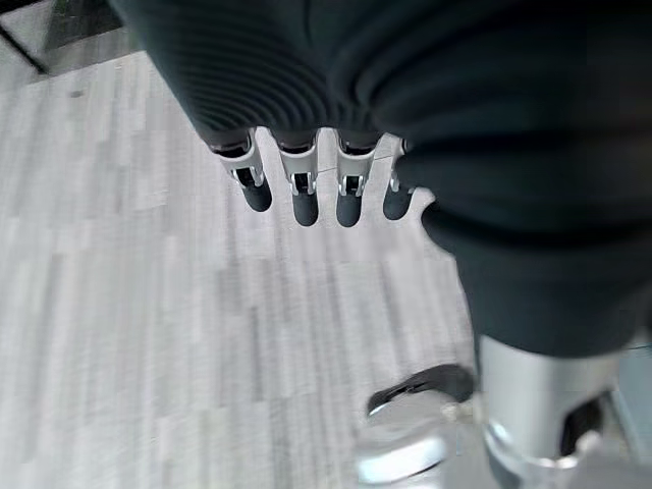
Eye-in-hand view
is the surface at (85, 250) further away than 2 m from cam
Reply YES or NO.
NO

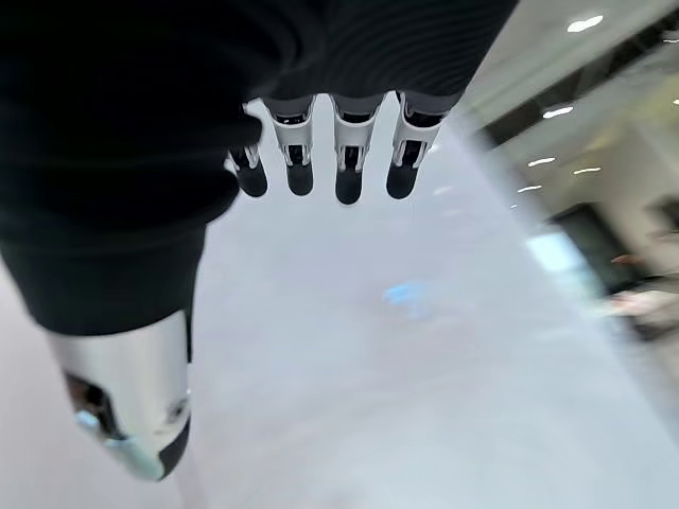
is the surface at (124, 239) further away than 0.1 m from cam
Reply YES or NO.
NO

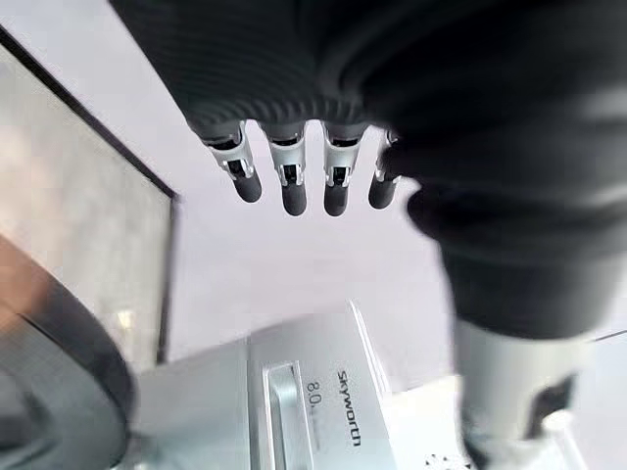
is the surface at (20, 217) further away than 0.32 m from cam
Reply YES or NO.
YES

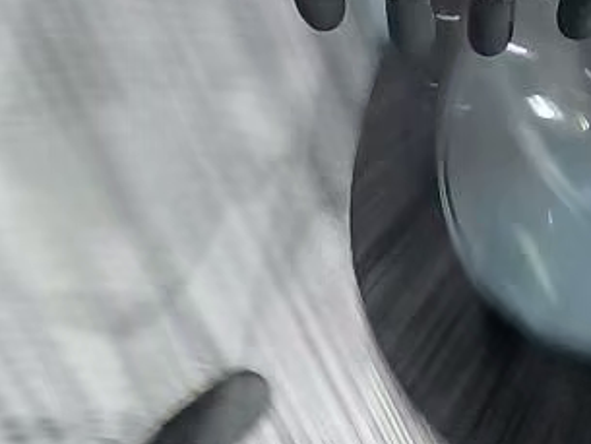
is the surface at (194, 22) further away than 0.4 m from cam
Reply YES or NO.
YES

